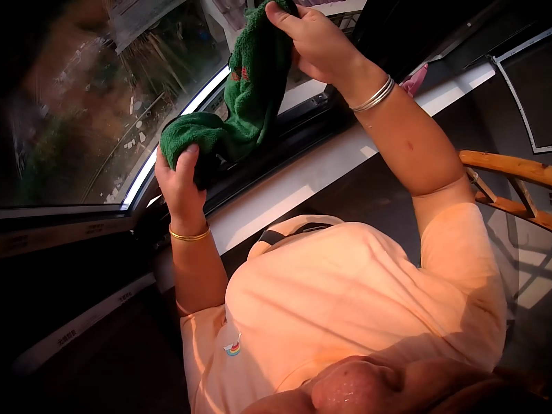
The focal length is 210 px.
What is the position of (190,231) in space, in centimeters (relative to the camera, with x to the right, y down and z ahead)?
(-11.7, 3.3, 27.2)

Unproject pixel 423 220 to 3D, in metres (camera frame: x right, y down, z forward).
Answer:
(0.208, 0.019, 0.246)

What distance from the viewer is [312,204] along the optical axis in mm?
2345

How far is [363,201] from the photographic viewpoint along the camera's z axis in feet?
7.39

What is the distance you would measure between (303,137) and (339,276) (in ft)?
1.09

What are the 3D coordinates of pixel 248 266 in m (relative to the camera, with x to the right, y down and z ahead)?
(-0.039, 0.085, 0.293)

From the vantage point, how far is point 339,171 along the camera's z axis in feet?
1.68

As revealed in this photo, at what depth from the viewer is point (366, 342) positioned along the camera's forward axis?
5.97 inches

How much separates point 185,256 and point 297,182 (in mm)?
317

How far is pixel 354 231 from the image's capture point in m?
0.26

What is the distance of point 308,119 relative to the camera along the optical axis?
43.3 centimetres

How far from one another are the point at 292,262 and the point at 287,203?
25.7 cm

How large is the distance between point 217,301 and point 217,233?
0.21 meters

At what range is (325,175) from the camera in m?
0.51

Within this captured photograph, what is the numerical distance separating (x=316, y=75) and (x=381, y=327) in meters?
0.28

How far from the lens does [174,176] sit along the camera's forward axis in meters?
0.23

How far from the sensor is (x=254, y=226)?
0.51m

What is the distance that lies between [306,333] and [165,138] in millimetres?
269
